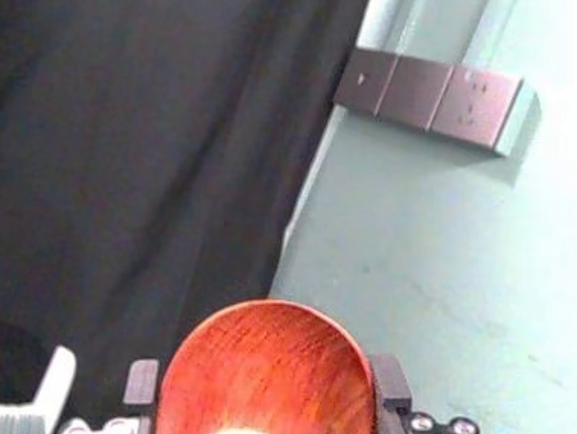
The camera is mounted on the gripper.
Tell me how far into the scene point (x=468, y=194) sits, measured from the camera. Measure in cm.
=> About 75.5 cm
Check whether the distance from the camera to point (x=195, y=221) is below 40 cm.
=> No
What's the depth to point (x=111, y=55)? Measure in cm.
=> About 76.4 cm
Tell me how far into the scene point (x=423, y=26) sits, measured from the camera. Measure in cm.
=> About 84.1 cm
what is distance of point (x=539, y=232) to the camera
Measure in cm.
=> About 69.0 cm
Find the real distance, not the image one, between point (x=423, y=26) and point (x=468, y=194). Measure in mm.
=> About 254 mm
